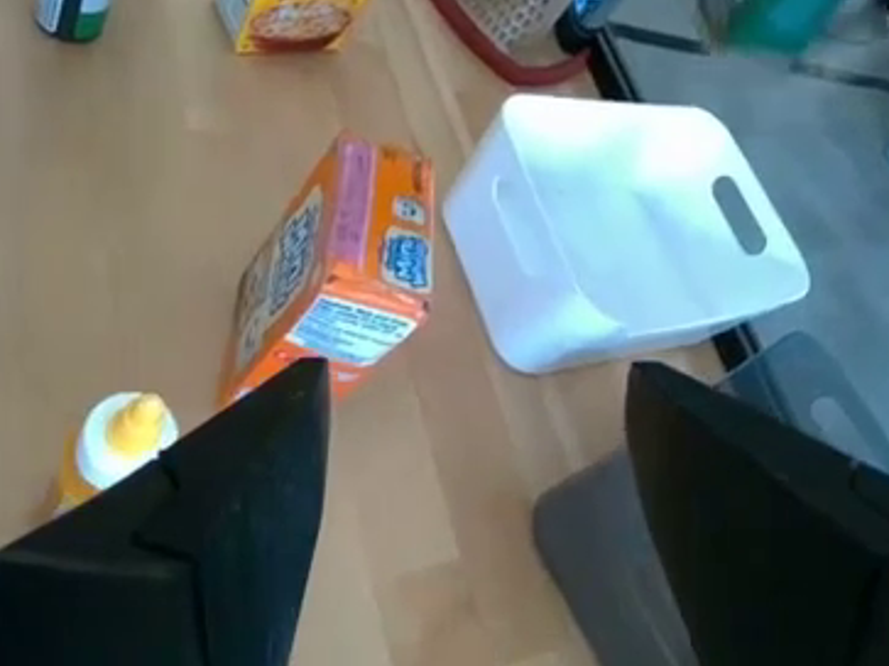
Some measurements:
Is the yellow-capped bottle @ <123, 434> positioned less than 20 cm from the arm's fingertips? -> yep
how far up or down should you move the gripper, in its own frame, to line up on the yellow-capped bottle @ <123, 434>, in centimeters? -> It's 6.9 cm down in the gripper's frame.
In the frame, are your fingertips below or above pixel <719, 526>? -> In the frame, the fingertips are above pixel <719, 526>.
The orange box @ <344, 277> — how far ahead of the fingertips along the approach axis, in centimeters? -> 14.8 cm ahead.
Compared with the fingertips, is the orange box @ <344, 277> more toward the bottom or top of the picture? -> The orange box @ <344, 277> is closer to the top edge than the fingertips.
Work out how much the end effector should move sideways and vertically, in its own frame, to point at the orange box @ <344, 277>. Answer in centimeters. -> Move the gripper 3.4 cm to the left and 4.2 cm down.
